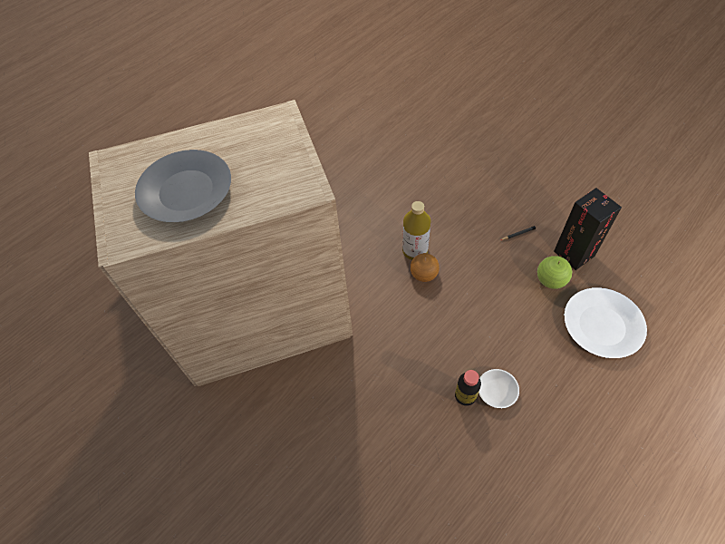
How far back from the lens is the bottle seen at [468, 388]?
about 115.9 centimeters
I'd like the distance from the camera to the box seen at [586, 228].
about 128.7 centimeters
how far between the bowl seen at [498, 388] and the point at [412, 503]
about 31.6 centimeters
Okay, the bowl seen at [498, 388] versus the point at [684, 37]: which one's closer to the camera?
the bowl seen at [498, 388]
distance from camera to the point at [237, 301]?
about 105.3 centimeters
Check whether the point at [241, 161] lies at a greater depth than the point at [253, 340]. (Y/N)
N
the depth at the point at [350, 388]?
about 126.2 centimeters
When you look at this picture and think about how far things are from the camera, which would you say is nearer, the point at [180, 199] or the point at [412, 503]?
the point at [180, 199]
